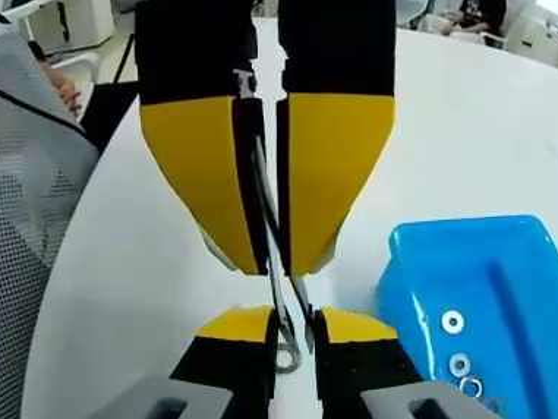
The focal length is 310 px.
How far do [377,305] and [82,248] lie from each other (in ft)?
0.696

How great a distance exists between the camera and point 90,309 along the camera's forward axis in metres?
0.170

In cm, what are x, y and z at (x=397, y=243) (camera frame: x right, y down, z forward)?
(6.1, 1.9, 15.3)

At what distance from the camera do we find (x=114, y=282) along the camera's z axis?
18.7 centimetres

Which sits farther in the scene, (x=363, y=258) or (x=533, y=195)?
(x=533, y=195)

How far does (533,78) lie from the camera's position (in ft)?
1.648

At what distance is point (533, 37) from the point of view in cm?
205.4

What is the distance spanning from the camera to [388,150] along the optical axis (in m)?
0.288

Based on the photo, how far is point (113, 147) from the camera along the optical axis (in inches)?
10.99

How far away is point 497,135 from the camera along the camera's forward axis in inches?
12.60

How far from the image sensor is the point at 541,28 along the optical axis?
1.870 meters

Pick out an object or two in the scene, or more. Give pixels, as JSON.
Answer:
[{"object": "thin silver tweezers", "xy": [274, 251]}]

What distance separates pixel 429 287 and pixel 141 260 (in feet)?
0.645

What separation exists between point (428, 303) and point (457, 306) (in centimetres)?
2.3

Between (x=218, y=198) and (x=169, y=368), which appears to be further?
(x=169, y=368)

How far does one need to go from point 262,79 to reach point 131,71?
2.259m

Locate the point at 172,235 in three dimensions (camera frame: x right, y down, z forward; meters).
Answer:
(-0.077, 0.020, 0.215)

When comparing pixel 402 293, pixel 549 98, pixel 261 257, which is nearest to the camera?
pixel 261 257
